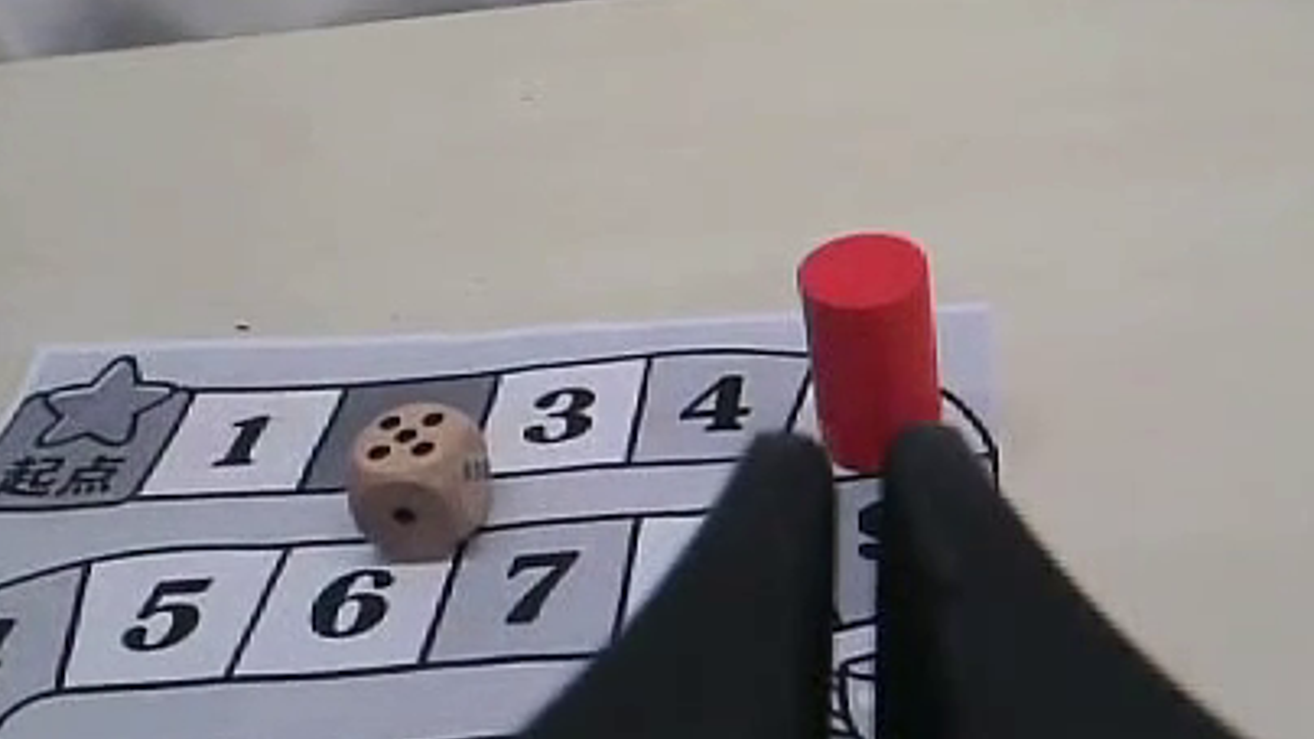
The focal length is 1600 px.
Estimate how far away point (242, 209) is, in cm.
57.9
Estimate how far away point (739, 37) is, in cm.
65.7
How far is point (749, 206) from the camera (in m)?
0.543
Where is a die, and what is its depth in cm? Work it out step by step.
Location: (421, 457)
Endpoints: (419, 405), (419, 561)
Apparent span = 561 - 405 = 156 px
Real span ≈ 4.0 cm
Depth = focal length · real span / apparent span = 1600 · 4.0 / 156 = 41.0 cm
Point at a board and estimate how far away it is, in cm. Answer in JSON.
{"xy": [138, 685], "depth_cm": 38.8}
